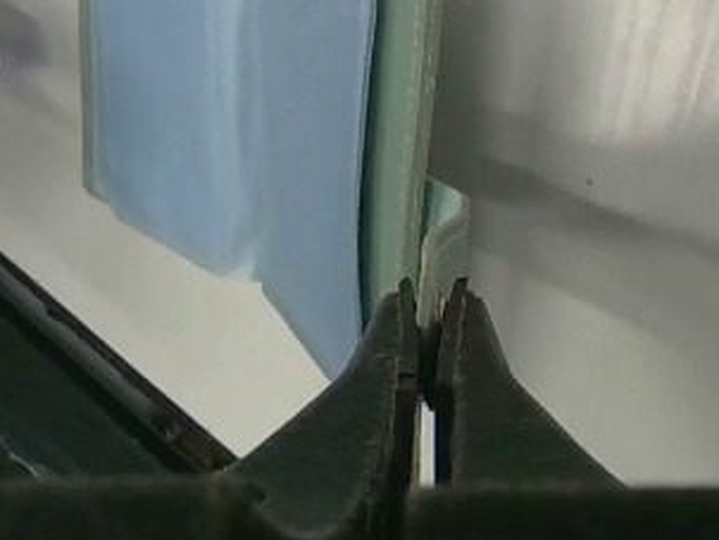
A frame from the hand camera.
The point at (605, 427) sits 196 mm from the camera.
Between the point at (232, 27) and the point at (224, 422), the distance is 135 mm.
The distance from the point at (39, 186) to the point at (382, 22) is 210 mm.
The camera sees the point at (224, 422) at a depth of 306 mm.
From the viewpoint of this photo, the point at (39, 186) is 344 mm away.
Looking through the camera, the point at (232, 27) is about 221 mm away.
